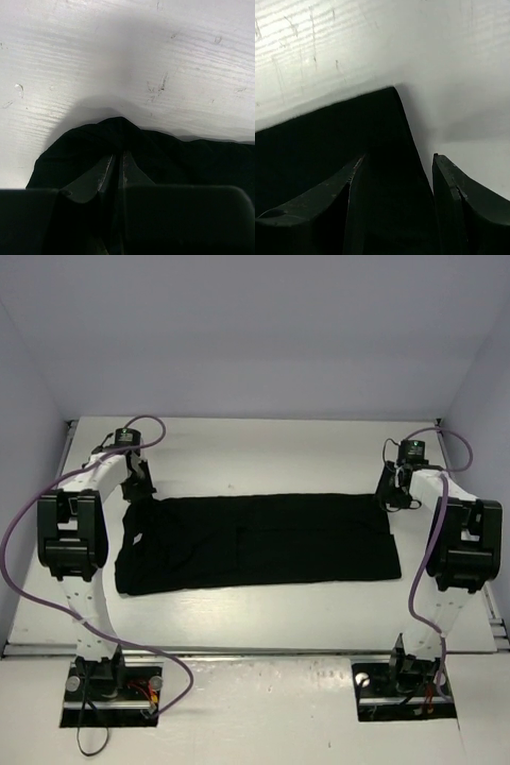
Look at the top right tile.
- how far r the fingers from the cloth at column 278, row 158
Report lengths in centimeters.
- Around 7.9 centimetres, I'd say.
